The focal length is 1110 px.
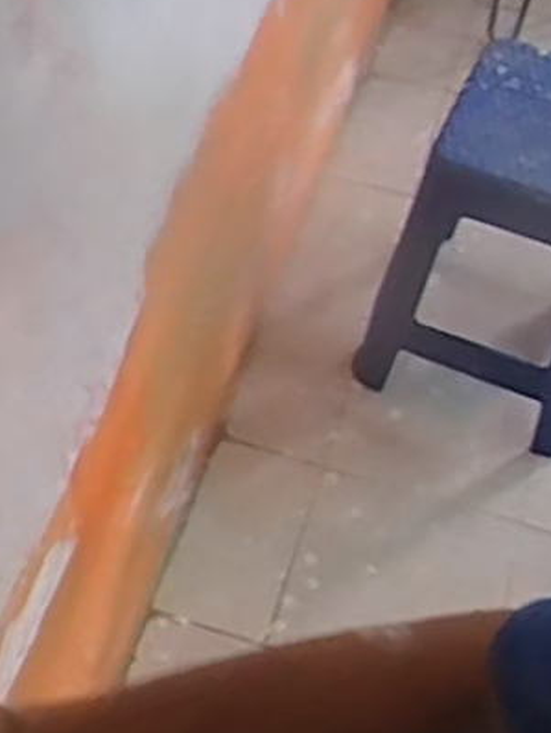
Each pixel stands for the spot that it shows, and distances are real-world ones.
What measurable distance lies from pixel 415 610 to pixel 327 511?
7.37 inches

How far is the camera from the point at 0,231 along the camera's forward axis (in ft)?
2.183

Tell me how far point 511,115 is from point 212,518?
68.4 cm

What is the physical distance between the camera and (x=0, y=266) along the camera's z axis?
2.220 ft

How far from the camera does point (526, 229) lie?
1452 millimetres

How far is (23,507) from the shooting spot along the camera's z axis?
2.788ft

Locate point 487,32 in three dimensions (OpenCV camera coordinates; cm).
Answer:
(41.5, -65.7, 221.0)

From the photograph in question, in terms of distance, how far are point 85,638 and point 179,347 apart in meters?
0.493

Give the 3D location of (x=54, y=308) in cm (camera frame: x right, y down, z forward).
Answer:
(-16.1, -4.2, 80.3)

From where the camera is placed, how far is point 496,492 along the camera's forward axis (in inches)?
66.36

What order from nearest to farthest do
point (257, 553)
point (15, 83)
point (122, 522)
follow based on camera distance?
point (15, 83) < point (122, 522) < point (257, 553)

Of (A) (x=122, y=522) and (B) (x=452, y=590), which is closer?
(A) (x=122, y=522)

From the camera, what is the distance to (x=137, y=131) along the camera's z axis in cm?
92.1

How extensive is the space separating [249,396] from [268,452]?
0.294ft

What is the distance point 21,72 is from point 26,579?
0.448 meters

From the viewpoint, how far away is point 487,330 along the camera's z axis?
1889 mm

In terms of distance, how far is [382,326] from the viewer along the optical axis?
1.623m

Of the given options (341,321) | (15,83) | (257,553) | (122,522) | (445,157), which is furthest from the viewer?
(341,321)

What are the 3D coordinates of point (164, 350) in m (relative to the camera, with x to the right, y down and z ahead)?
(-0.157, -0.022, 1.571)

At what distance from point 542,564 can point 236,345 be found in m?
0.553

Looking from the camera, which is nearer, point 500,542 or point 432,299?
point 500,542

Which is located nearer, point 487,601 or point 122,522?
point 122,522

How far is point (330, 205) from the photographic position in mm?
1913
